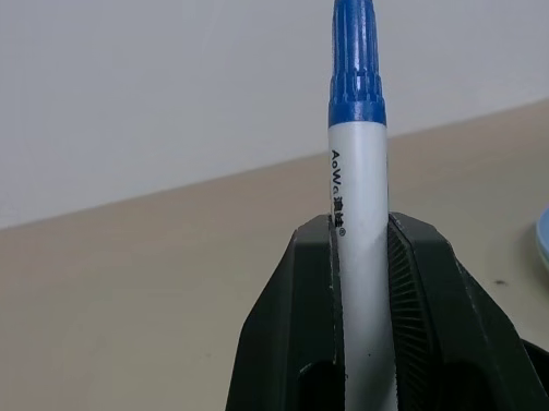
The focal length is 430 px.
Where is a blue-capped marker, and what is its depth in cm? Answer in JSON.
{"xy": [357, 104], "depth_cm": 9.9}
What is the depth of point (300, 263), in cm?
7.2
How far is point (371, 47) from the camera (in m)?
0.10
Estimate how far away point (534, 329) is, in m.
0.29
